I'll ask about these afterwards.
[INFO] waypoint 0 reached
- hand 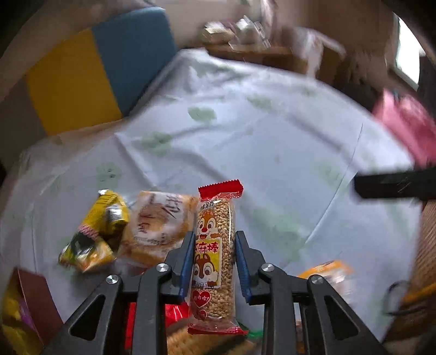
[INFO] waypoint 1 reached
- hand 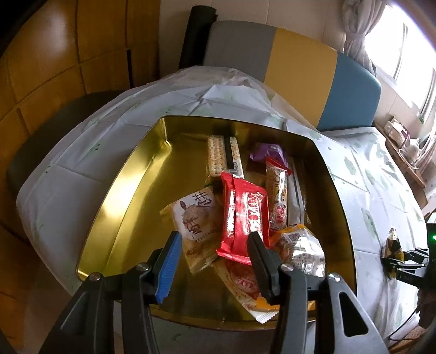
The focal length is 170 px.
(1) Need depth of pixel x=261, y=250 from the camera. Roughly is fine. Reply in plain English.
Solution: About 90 millimetres.
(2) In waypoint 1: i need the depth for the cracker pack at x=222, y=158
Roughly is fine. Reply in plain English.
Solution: Close to 236 millimetres.
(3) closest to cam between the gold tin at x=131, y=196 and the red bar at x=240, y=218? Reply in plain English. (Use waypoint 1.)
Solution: The red bar, it seems.
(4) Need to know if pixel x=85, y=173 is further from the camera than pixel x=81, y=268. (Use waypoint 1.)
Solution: yes
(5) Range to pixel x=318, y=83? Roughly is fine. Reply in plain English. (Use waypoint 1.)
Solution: Roughly 639 millimetres.
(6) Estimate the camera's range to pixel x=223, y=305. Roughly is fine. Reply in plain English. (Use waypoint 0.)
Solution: Roughly 82 millimetres.
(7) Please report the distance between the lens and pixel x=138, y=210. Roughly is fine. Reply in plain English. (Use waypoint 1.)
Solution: Looks like 201 millimetres.
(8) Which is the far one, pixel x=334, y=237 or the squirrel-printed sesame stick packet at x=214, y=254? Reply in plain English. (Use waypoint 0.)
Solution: Pixel x=334, y=237 is the more distant one.
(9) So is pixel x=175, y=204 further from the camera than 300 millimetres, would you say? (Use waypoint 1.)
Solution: no
